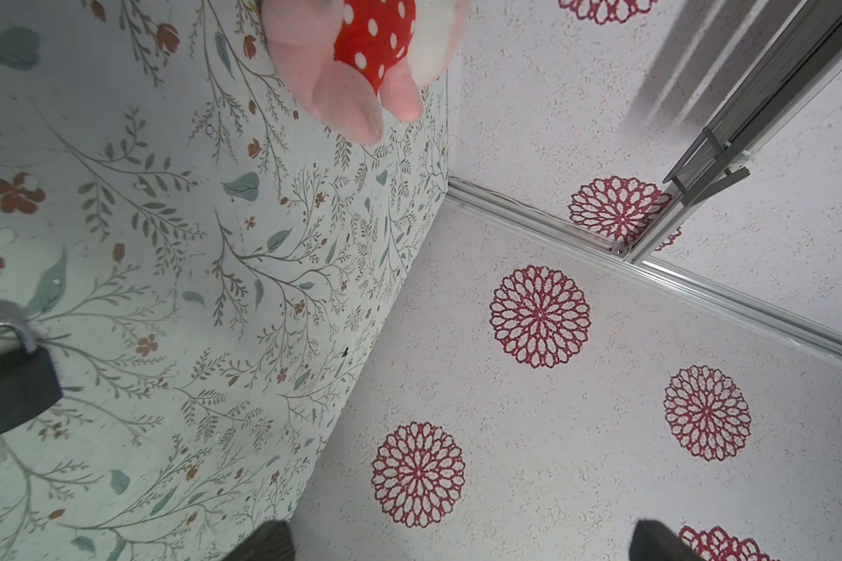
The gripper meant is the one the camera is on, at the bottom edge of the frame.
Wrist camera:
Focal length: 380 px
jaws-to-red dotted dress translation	5 cm left, 15 cm up, 23 cm forward
